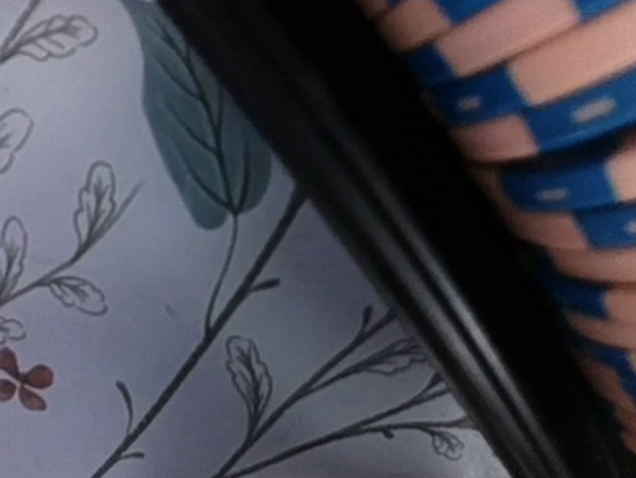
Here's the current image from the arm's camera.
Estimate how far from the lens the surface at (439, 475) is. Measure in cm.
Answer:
8.9 cm.
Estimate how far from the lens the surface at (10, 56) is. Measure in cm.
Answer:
6.2 cm.
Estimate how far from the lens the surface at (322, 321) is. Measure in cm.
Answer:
7.7 cm.
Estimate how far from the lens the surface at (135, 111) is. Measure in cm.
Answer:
6.6 cm.
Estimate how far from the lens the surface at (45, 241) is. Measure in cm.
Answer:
7.0 cm.
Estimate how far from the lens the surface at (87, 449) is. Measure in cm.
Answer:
8.2 cm.
